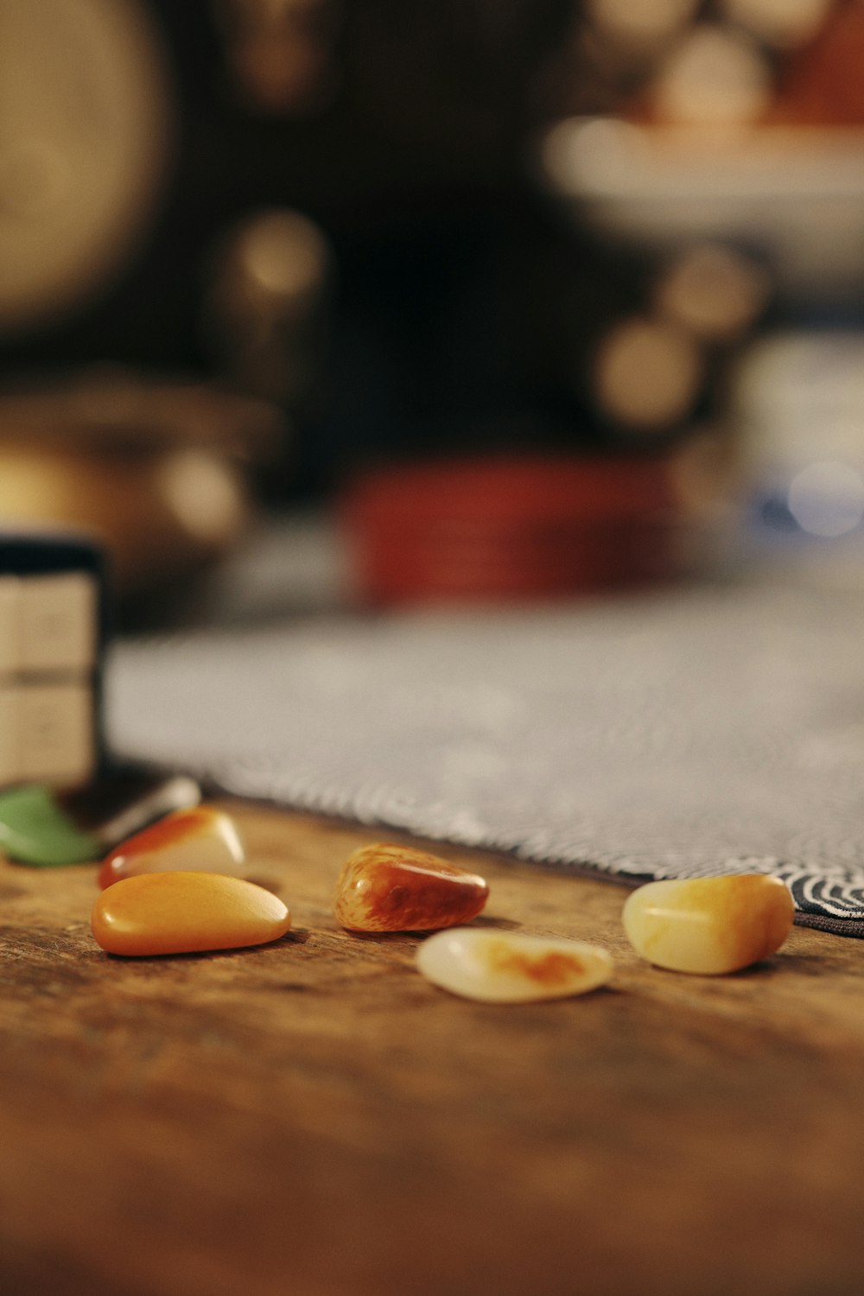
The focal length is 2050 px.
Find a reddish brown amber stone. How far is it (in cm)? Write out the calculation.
Position in the image: (404, 891)
Edges: (337, 888), (487, 894)
Size in pixels = √((487 - 337)² + (894 - 888)²) = 150 px
Physical size ≈ 2.1 cm
Distance from the camera = focal length · physical size / size in pixels = 2050 · 2.1 / 150 = 28.7 cm
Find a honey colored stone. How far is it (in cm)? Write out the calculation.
Position in the image: (187, 914)
Edges: (91, 917), (288, 911)
Size in pixels = √((288 - 91)² + (917 - 911)²) = 197 px
Physical size ≈ 2.7 cm
Distance from the camera = focal length · physical size / size in pixels = 2050 · 2.7 / 197 = 28.1 cm
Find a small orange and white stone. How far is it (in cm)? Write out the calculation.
Position in the image: (511, 966)
Edges: (416, 961), (610, 971)
Size in pixels = √((610 - 416)² + (971 - 961)²) = 194 px
Physical size ≈ 2.5 cm
Distance from the camera = focal length · physical size / size in pixels = 2050 · 2.5 / 194 = 26.4 cm
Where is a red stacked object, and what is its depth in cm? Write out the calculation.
Position in the image: (509, 528)
Edges: (349, 536), (675, 520)
Size in pixels = √((675 - 349)² + (536 - 520)²) = 326 px
Physical size ≈ 10.2 cm
Distance from the camera = focal length · physical size / size in pixels = 2050 · 10.2 / 326 = 64.1 cm
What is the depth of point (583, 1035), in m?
0.257
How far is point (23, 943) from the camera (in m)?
0.290
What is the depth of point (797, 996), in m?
0.268
